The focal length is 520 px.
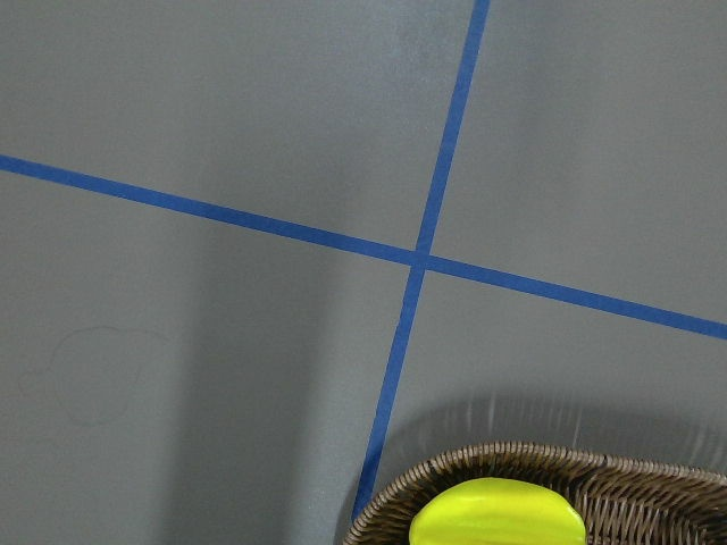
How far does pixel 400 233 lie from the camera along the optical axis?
35.5 cm

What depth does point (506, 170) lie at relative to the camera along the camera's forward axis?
1.157ft

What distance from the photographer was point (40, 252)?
1.180 ft

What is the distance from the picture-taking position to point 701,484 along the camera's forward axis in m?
0.317

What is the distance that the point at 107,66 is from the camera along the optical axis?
358mm

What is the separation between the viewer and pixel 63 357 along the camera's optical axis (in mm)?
360

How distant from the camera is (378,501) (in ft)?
1.074

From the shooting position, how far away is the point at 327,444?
357 mm

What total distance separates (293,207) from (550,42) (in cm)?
20.5

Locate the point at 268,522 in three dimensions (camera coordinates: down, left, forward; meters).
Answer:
(0.172, 0.065, 0.358)

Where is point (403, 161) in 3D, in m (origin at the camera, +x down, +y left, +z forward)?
(-0.074, -0.027, 0.354)

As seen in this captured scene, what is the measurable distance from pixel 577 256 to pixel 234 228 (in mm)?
232

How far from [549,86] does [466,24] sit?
0.070 metres

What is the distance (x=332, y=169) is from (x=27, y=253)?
21.7 centimetres

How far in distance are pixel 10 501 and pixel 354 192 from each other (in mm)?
320

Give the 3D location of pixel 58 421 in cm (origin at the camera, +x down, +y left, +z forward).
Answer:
(10.4, 21.0, 36.0)

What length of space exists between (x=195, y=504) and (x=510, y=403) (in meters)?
0.225

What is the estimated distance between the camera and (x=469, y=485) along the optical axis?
0.312m
